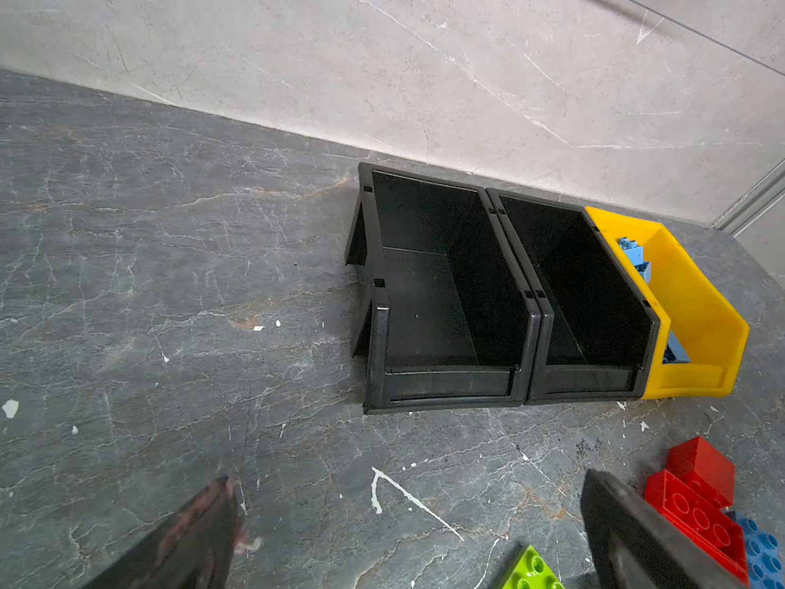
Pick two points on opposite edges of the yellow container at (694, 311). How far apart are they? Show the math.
Physical span ≈ 18.5 cm
Edges: (653, 221), (706, 396)
Apparent span = sqrt((706 - 653)^2 + (396 - 221)^2) = 183 px
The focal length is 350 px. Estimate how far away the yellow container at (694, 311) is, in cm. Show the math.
Depth = focal length * physical span / apparent span = 350 * 18.5 / 183 = 35.4 cm
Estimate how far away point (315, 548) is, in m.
0.196
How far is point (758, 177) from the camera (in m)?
0.664
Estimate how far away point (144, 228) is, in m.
0.285
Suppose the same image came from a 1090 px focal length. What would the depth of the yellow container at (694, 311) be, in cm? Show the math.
Depth = focal length * physical span / apparent span = 1090 * 18.5 / 183 = 110.2 cm
